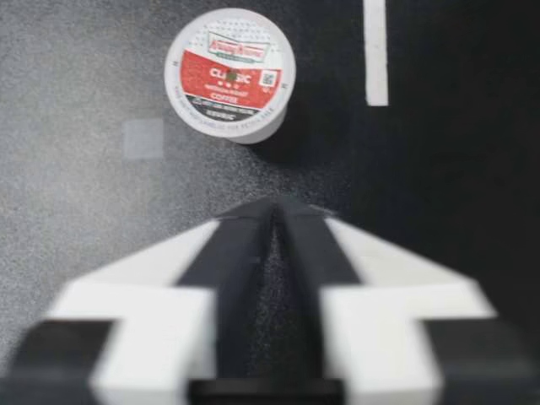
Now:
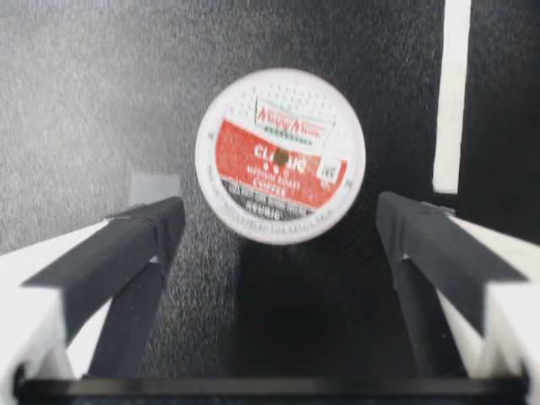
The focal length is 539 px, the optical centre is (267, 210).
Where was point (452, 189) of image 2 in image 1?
[383, 102]
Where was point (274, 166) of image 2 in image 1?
[227, 82]
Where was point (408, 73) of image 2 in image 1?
[338, 16]
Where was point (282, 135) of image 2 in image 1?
[230, 58]
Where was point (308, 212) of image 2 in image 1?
[255, 111]
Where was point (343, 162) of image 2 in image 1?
[279, 71]
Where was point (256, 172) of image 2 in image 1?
[213, 88]
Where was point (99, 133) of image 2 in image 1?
[97, 93]
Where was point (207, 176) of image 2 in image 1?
[175, 94]
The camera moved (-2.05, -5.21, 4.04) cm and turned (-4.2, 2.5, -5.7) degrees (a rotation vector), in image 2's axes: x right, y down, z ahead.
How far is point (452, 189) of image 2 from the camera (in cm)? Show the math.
Same point in image 1: (383, 102)
Lens distortion: small
Corrected for the turn = (383, 102) rotated by (4.2, -2.5, 5.7) degrees = (373, 73)
Shift in y = 73 - 189 = -116 px
Pixels from centre = 73 - 210 = -137 px
Depth = (focal length * move down - pixels from centre * move ahead) / shift = (539 * (-5.21) - (-137) * 4.04) / (-116) = (-2808.19 - (-553.48)) / (-116) = -2254.71 / (-116) = 19.4 cm
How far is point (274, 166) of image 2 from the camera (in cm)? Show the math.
Same point in image 1: (227, 82)
Lens distortion: small
Corrected for the turn = (227, 82) rotated by (4.2, -2.5, 5.7) degrees = (217, 34)
Shift in y = 34 - 166 = -132 px
Pixels from centre = 34 - 210 = -176 px
Depth = (focal length * move down - pixels from centre * move ahead) / shift = (539 * (-5.21) - (-176) * 4.04) / (-132) = (-2808.19 - (-711.04)) / (-132) = -2097.15 / (-132) = 15.9 cm
